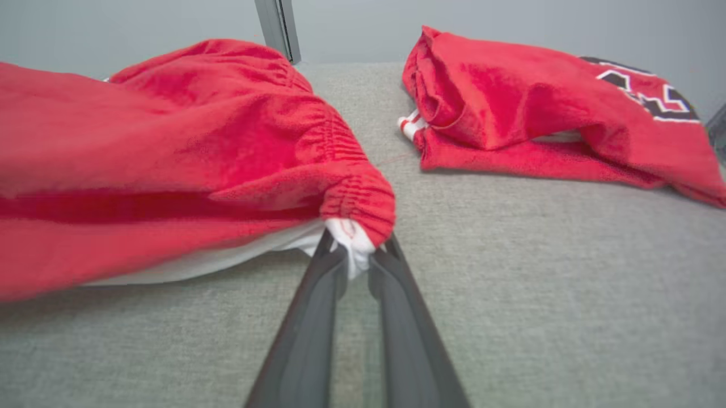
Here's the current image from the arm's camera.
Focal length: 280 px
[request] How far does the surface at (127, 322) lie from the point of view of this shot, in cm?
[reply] 11.3
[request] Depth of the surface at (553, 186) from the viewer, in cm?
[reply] 16.0
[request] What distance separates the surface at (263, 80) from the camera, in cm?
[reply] 14.6
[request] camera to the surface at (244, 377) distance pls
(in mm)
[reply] 101
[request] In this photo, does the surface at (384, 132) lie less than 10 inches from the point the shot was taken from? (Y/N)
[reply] Y.
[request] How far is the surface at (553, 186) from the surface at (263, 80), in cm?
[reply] 17.4
